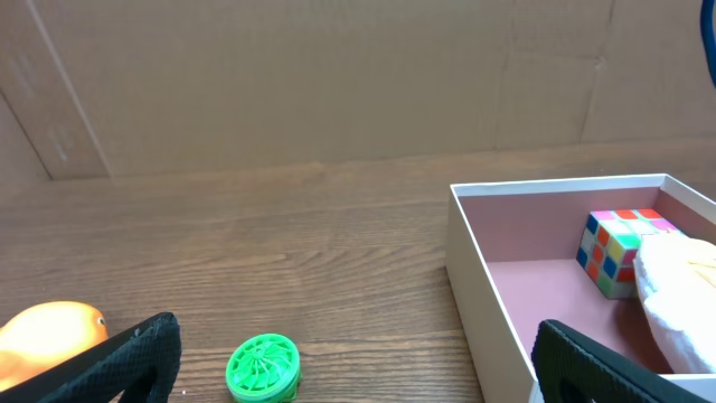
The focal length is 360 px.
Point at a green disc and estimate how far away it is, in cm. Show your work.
Location: (264, 362)
Edge pixels: (227, 368), (299, 368)
Apparent size = 299 - 227 = 72 px
Actual size ~ 5.0 cm
Distance from the camera = focal length * actual size / apparent size = 360 * 5.0 / 72 = 25.0 cm
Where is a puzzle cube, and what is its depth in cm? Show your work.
Location: (618, 227)
Edge pixels: (594, 283), (642, 209)
Apparent size = sqrt((642 - 594)**2 + (283 - 209)**2) = 88 px
Actual size ~ 7.7 cm
Distance from the camera = focal length * actual size / apparent size = 360 * 7.7 / 88 = 31.5 cm
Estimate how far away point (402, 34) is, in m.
0.511
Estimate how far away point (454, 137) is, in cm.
59.3
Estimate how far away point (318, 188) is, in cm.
52.3
